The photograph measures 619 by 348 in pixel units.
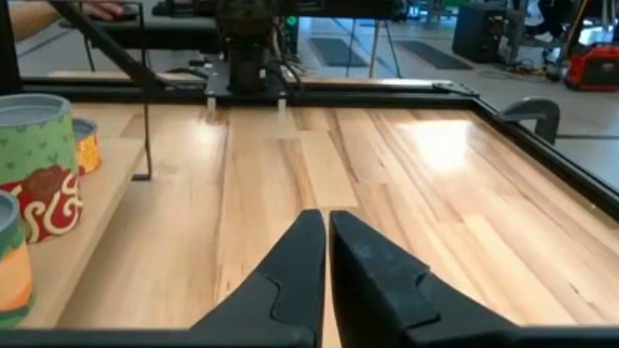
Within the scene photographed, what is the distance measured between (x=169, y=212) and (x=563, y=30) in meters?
4.904

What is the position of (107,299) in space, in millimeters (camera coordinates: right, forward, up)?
(-143, 338, -88)

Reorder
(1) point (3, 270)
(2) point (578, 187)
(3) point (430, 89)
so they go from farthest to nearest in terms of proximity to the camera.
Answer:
(3) point (430, 89) → (2) point (578, 187) → (1) point (3, 270)

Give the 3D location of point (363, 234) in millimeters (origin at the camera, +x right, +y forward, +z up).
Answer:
(10, 92, -11)

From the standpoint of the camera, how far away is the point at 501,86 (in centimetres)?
399.2

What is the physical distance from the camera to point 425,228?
455 millimetres

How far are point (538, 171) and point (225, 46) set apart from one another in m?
0.461

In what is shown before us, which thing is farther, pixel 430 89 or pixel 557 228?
pixel 430 89

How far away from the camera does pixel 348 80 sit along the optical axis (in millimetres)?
887

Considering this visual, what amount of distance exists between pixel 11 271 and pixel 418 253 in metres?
0.303

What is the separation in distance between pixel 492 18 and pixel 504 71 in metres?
0.569

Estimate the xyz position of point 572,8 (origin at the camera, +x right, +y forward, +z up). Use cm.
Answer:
(232.1, 428.4, 147.0)

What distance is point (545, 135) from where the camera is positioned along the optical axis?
0.719 metres

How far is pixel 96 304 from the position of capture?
1.092ft

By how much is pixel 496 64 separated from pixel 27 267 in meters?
5.062

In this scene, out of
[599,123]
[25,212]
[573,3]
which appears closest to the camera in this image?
[25,212]

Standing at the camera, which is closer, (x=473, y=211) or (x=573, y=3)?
(x=473, y=211)

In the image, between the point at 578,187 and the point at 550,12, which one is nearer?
the point at 578,187

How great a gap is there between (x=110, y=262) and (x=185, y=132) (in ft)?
0.922

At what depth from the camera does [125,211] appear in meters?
0.445

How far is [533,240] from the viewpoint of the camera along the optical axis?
0.452m

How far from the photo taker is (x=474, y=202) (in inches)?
20.11

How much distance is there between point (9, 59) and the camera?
2.199 ft
